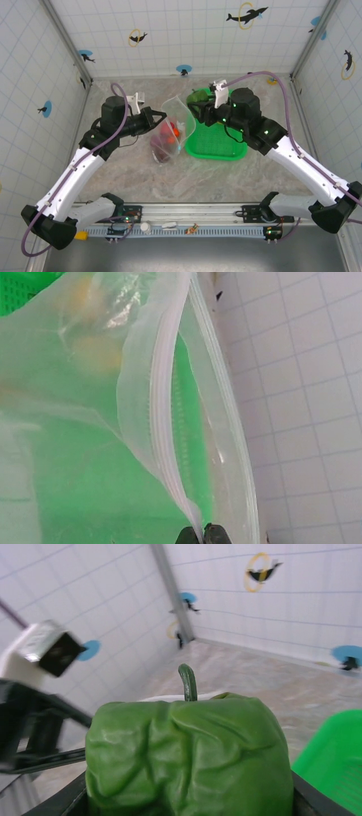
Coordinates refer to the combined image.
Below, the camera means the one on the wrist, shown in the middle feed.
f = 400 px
I need to know if the spot at pixel (276, 489) is closer than 20 inches to the camera.

No

Estimate the distance between the camera and the spot at pixel (361, 399).

Roughly 28.6 inches from the viewpoint.

Give the depth of the spot at pixel (227, 317) relative to the camera.

Looks like 35.5 inches.

Which is further off, the spot at pixel (296, 328) or the spot at pixel (23, 288)?

The spot at pixel (296, 328) is farther.

I'd like the distance from the camera to the spot at pixel (210, 534).

3.4 inches.

what depth is the spot at pixel (275, 349) at

It's 32.6 inches away.

What's the 3D distance the spot at pixel (227, 317) to the spot at pixel (23, 288)?

Somewhere around 21.1 inches.

